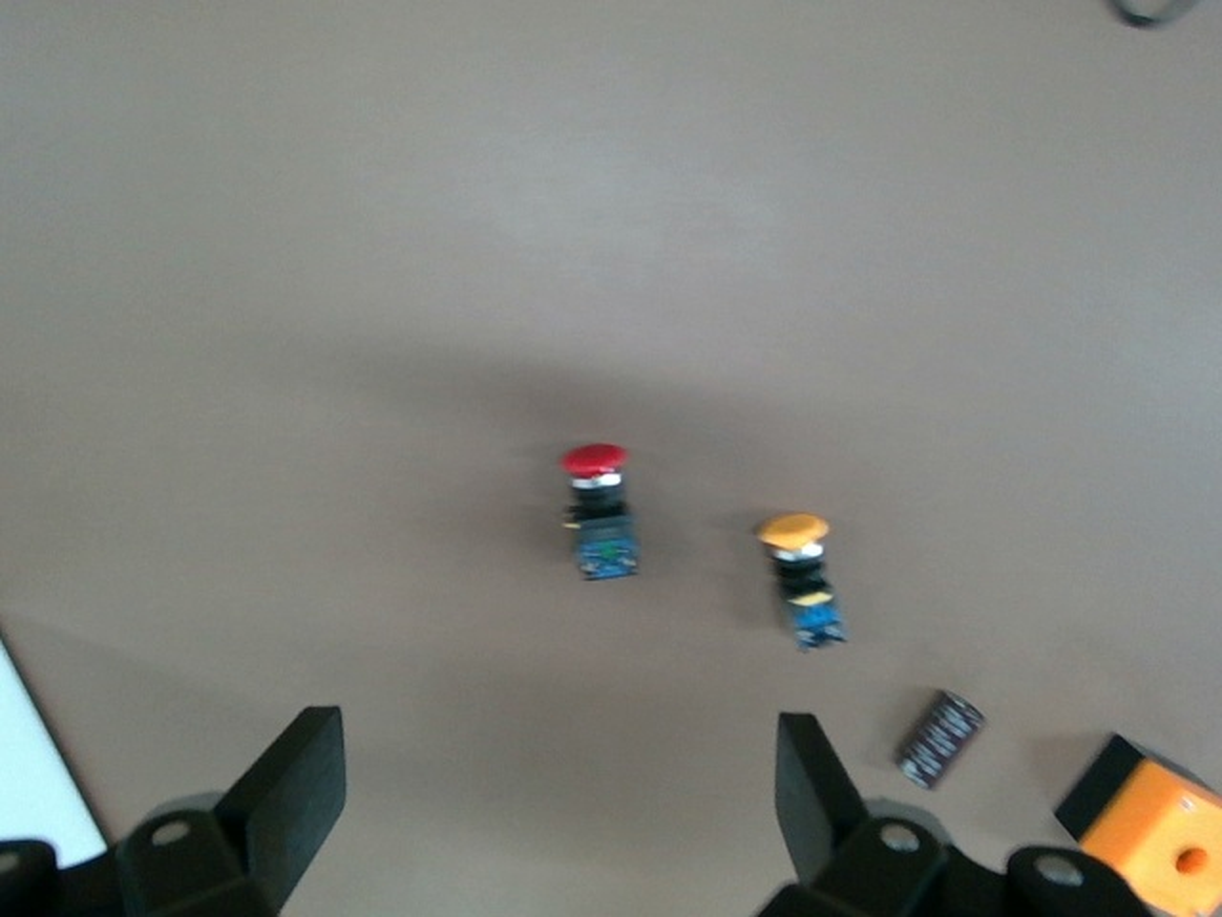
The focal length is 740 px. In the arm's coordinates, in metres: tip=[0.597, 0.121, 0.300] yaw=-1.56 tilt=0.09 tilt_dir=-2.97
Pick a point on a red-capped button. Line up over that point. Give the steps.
Red-capped button: at (592, 459)
Where the gripper would land: (585, 468)
Error right in the image ≈ 0.004 m
Error up in the image ≈ 0.004 m
Image right, in the arm's axes = (cos(yaw), sin(yaw)) = (cos(-1.56), sin(-1.56)) = (0.011, -1.000)
Image up, in the arm's axes = (-sin(yaw), cos(yaw)) = (1.000, 0.011)
Move = error right * image right + error up * image up = 0.004 * (0.011, -1.000) + 0.004 * (1.000, 0.011) = (0.004, -0.004) m
New position = tip + move = (0.597, 0.121) + (0.004, -0.004) = (0.601, 0.117) m
Length of the move = sqrt(0.004^2 + (-0.004)^2) = 0.006 m
Lined up before the move (within 0.02 m)? 0.006 < 0.02, so yes
